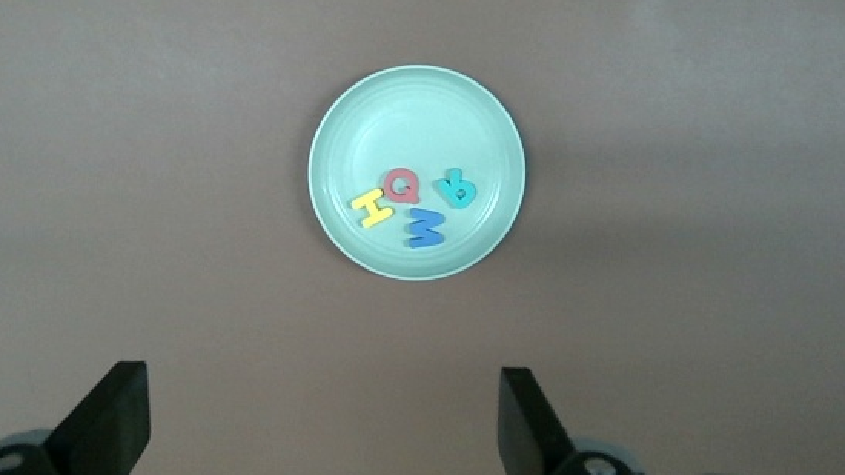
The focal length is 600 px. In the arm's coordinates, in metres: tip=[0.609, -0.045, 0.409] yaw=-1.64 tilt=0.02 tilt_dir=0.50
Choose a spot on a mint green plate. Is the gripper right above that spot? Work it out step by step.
Mint green plate: at (424, 119)
Spot straight below the gripper: (357, 206)
Error right in the picture ≈ 0.065 m
Error up in the picture ≈ 0.083 m
Picture right, in the arm's axes = (cos(yaw), sin(yaw)) = (cos(-1.64), sin(-1.64)) = (-0.069, -0.998)
Picture up, in the arm's axes = (-sin(yaw), cos(yaw)) = (0.998, -0.069)
Move = error right × picture right + error up × picture up = 0.065 × (-0.069, -0.998) + 0.083 × (0.998, -0.069) = (0.078, -0.071) m
Goal = tip + move = (0.609, -0.045) + (0.078, -0.071) = (0.687, -0.116) m
Distance to move = √(0.078² + (-0.071)²) = 0.105 m
Lined up (within 0.02 m)? 0.105 ≥ 0.02, so no
